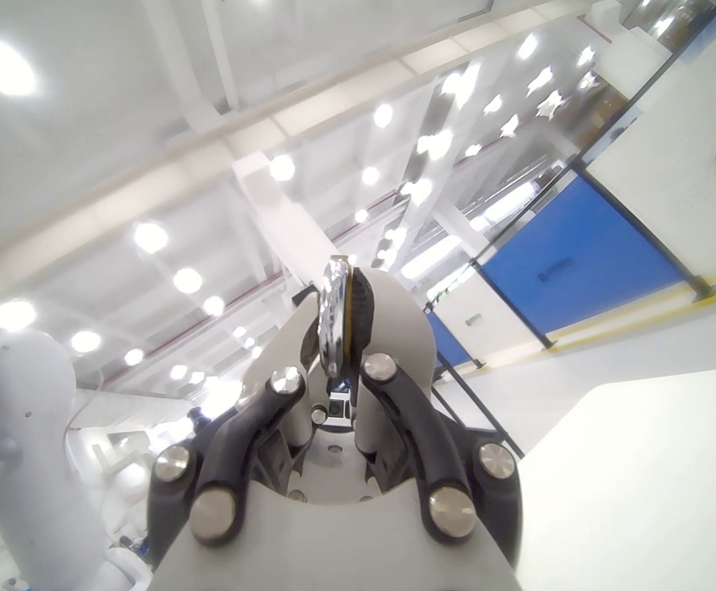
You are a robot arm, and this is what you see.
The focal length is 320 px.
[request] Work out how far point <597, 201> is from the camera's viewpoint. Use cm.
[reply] Its depth is about 215.1 cm.
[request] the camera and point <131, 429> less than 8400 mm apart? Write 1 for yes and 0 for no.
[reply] 1
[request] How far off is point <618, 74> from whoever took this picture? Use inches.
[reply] The depth is 178.0 in.
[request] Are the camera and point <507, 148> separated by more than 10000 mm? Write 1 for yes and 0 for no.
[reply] 0
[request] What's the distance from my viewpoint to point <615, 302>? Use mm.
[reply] It's about 2465 mm away.
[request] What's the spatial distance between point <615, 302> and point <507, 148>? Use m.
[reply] That's roughly 4.556 m.
